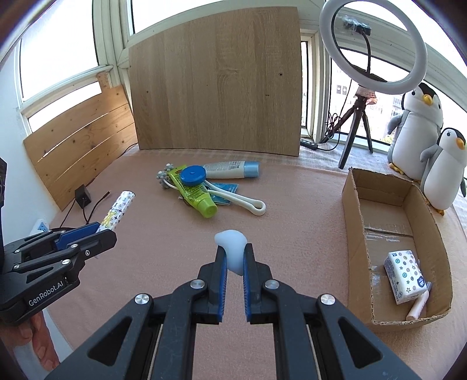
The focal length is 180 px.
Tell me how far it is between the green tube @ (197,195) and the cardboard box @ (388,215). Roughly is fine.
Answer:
360 mm
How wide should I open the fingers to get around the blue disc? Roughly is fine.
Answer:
48 mm
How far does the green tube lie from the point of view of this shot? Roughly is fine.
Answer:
299 mm
